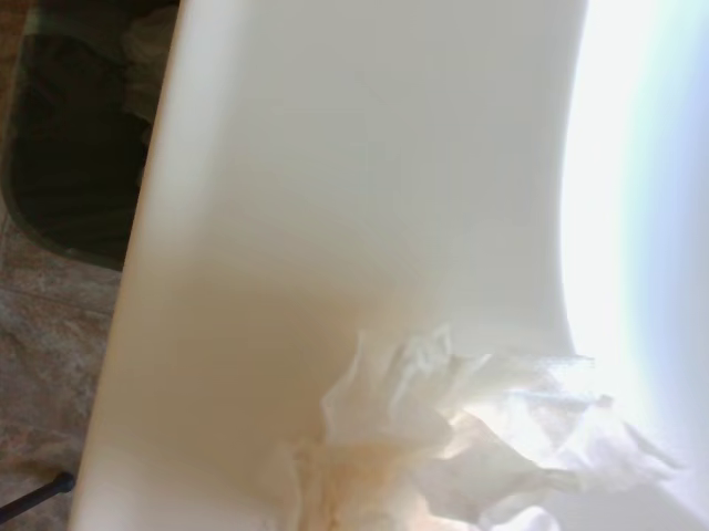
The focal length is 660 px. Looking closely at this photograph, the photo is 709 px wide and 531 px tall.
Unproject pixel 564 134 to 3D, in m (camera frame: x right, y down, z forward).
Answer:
(0.058, -0.039, 0.194)

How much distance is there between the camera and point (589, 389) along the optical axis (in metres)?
0.193

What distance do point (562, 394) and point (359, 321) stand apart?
0.062 m

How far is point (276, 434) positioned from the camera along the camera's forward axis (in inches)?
7.94

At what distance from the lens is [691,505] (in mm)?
200

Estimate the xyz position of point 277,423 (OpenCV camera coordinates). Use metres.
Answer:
(-0.026, 0.047, 0.202)

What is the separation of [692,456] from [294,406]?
0.397ft

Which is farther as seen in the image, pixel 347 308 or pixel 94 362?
pixel 94 362

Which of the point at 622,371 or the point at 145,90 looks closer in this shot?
the point at 622,371

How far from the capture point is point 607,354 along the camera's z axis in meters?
0.200

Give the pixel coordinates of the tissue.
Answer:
[465, 443]

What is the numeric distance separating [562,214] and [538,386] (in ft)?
0.167

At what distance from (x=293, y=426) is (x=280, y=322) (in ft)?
0.104

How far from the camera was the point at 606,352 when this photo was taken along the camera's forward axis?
0.200 m

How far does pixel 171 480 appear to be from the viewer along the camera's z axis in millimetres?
204

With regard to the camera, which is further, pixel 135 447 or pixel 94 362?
pixel 94 362

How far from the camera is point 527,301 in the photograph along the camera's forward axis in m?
0.197

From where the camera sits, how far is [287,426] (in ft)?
0.660
